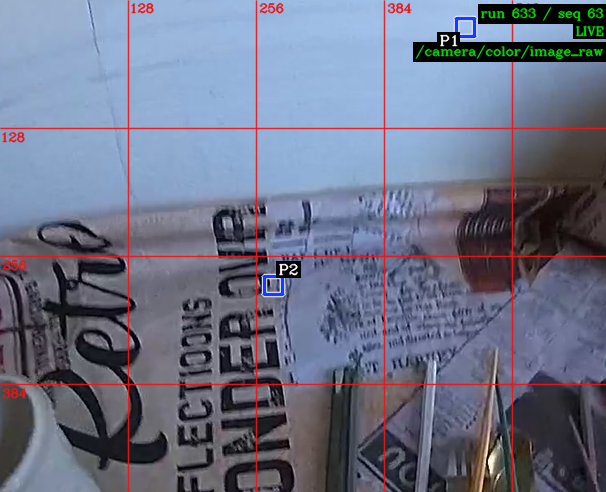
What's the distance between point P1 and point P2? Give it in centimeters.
roughly 25.2 centimetres
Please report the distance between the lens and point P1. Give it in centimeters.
Around 37.1 centimetres.
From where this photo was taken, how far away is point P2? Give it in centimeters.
About 41.4 centimetres from the camera.
